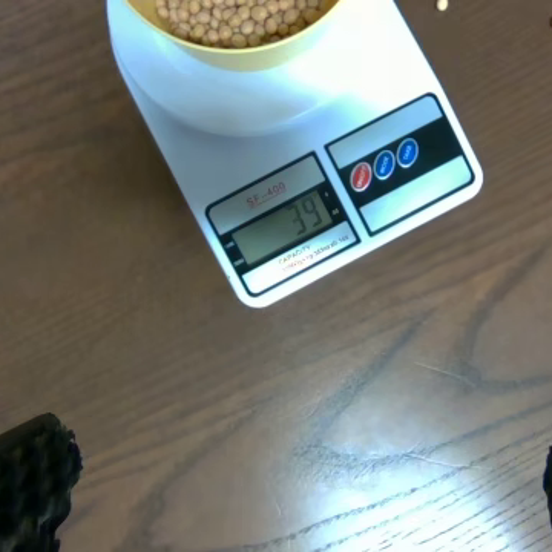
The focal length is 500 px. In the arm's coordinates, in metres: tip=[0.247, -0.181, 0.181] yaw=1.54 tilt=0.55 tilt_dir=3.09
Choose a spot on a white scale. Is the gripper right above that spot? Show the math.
White scale: pixel (307, 192)
Spot straight below the gripper: (310, 366)
Gap right in the image ≈ -0.003 m
Gap up in the image ≈ 0.095 m
Image right, in the arm's axes = (cos(yaw), sin(yaw)) = (cos(1.54), sin(1.54)) = (0.031, 1.000)
Image up, in the arm's axes = (-sin(yaw), cos(yaw)) = (-1.000, 0.031)
Move = gap right · image right + gap up · image up = -0.003 · (0.031, 1.000) + 0.095 · (-1.000, 0.031) = (-0.095, 0.000) m
New position = tip + move = (0.247, -0.181) + (-0.095, 0.000) = (0.152, -0.181) m
Length of the move = √((-0.095)² + 0.000²) = 0.095 m
Lined up (within 0.02 m)? 0.095 ≥ 0.02, so no
